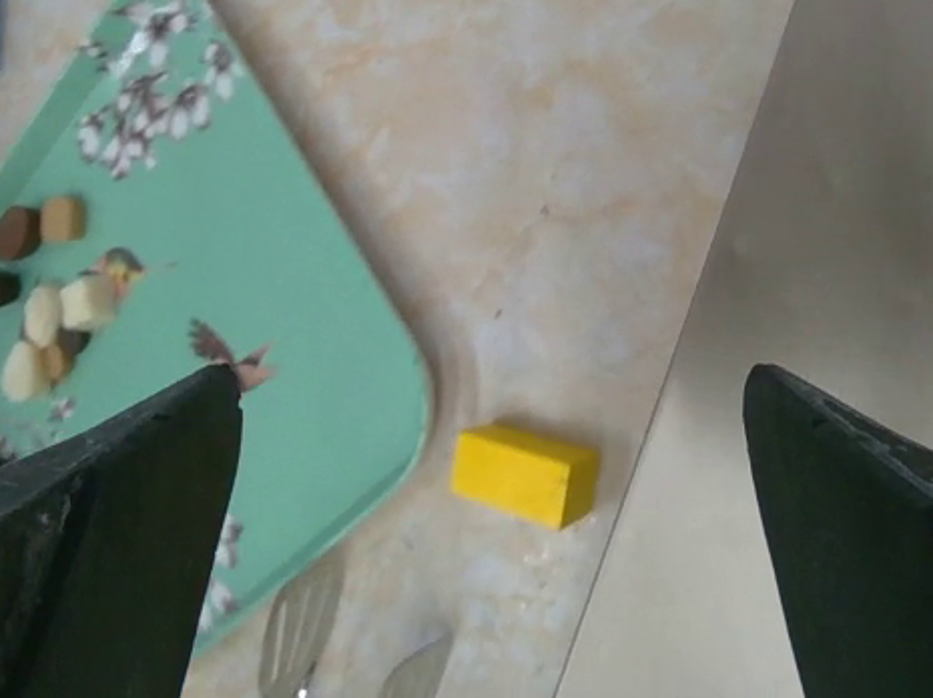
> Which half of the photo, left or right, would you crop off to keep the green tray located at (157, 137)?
right
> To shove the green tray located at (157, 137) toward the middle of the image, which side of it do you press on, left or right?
left
